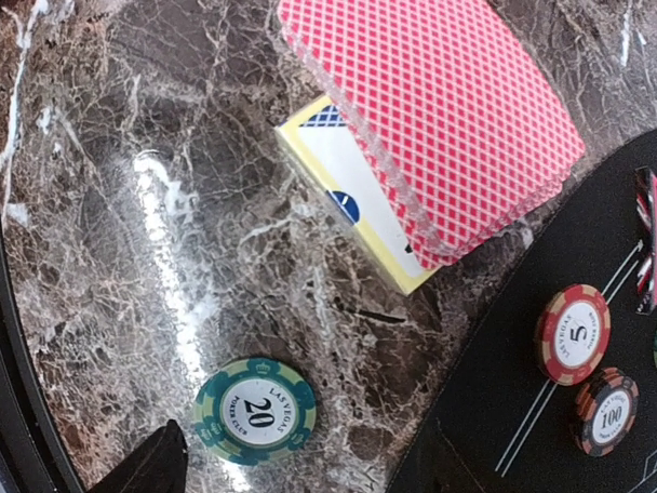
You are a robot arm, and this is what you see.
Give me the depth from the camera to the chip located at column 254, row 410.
120 millimeters
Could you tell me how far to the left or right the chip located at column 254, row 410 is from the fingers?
left: 17 millimeters
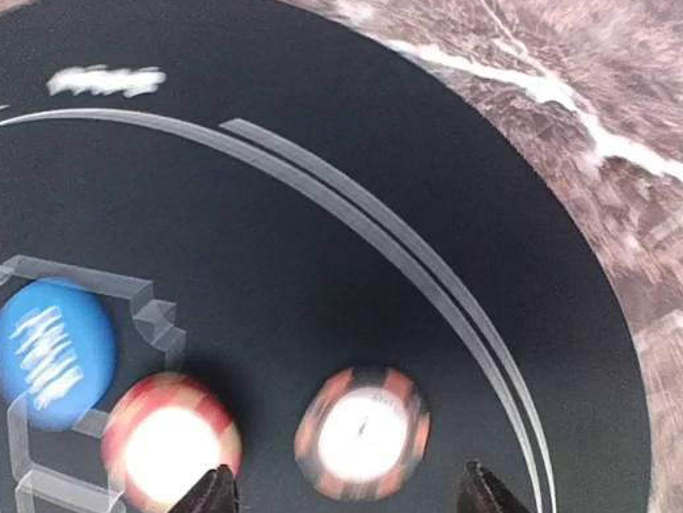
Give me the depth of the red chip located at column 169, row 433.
121 millimeters
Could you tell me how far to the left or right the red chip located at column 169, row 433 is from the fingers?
left: 53 millimeters
